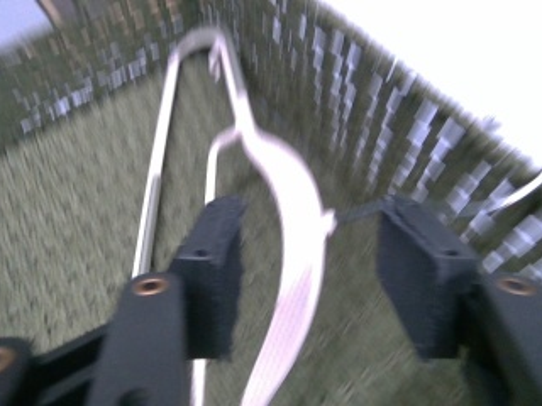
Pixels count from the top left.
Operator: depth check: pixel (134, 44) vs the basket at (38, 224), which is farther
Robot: In terms of distance to the camera, between pixel (134, 44) and the basket at (38, 224) the larger belongs to pixel (134, 44).
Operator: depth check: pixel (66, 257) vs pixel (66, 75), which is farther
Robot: In terms of distance to the camera, between pixel (66, 257) and pixel (66, 75) the larger belongs to pixel (66, 75).
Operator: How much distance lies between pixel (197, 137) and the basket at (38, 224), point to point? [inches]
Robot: The basket at (38, 224) lies at a distance from pixel (197, 137) of about 4.9 inches.
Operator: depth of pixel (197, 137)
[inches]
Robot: The scene depth at pixel (197, 137) is 10.8 inches.
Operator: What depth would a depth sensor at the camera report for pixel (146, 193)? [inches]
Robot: By my estimate, pixel (146, 193) is 9.9 inches from the camera.
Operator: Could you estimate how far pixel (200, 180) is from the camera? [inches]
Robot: From the lens, pixel (200, 180) is about 10.1 inches away.
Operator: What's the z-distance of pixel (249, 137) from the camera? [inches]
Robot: From the viewpoint of this photo, pixel (249, 137) is 10.5 inches away.
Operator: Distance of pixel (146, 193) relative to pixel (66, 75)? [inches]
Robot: The distance separating pixel (66, 75) and pixel (146, 193) is roughly 4.5 inches.
